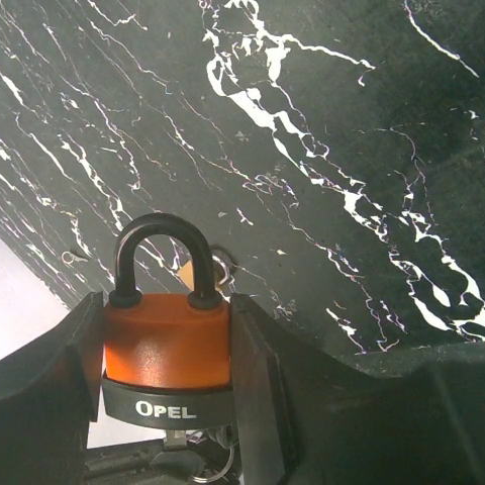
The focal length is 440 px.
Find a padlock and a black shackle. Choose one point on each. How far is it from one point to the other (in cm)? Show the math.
Padlock: pixel (166, 379), depth ≈ 14.1 cm
Black shackle: pixel (154, 224), depth ≈ 14.2 cm
Offset across the image ≈ 5.0 cm
Depth offset = 14.2 - 14.1 = 0.1 cm
Total distance = sqrt(offset across the image^2 + depth offset^2) = sqrt(5.0^2 + 0.1^2) = 5.0 cm
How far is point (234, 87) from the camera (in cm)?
23.9
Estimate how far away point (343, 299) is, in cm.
29.1
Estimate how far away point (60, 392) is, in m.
0.082
